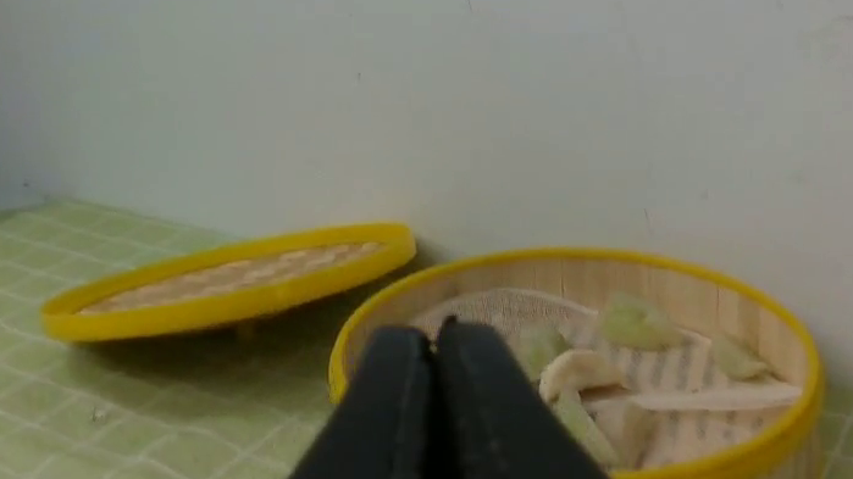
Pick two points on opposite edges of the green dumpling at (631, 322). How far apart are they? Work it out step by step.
True span ≈ 5.2 cm
Opposite edges: (601, 313), (684, 339)
Apparent span = √((684 - 601)² + (339 - 313)²) = 87 px
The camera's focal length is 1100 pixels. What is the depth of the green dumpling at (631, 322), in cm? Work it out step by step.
Depth = focal length · true span / apparent span = 1100 · 5.2 / 87 = 65.7 cm
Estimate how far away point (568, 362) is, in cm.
62.2
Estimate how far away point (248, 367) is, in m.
0.747
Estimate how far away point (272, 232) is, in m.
0.948
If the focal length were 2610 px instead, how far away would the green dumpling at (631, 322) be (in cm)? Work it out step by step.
Depth = focal length · true span / apparent span = 2610 · 5.2 / 87 = 156.0 cm
